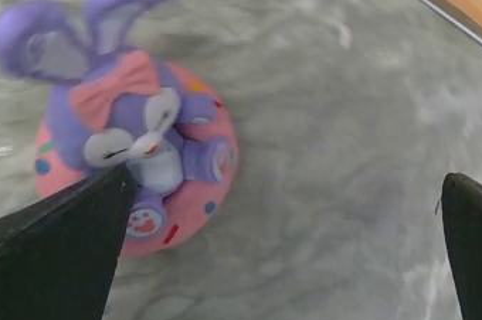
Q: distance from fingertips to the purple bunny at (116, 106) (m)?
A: 0.047 m.
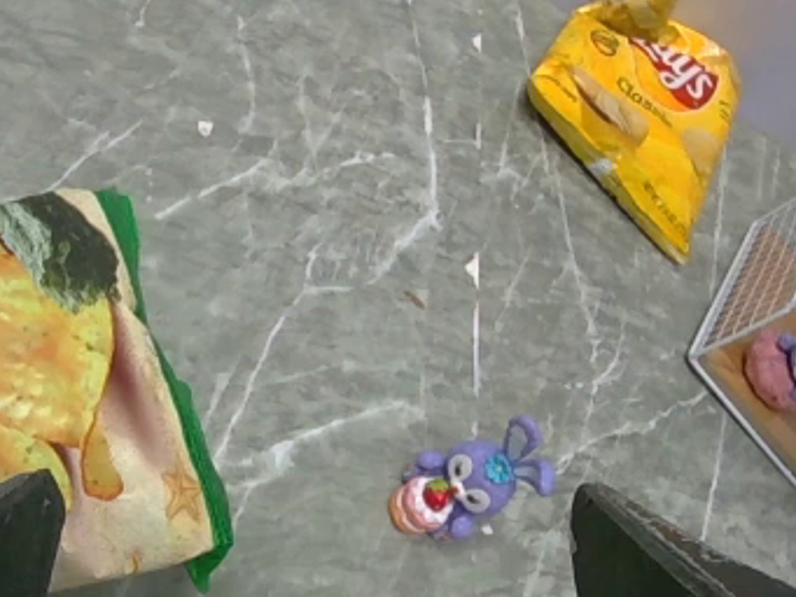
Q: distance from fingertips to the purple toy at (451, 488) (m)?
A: 0.289 m.
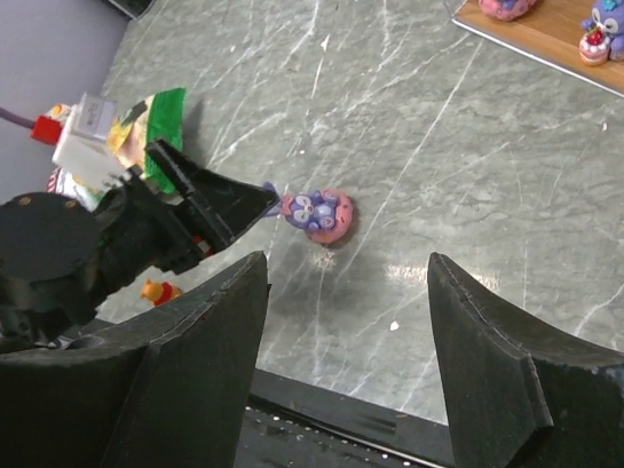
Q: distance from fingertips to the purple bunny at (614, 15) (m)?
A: 0.351 m.
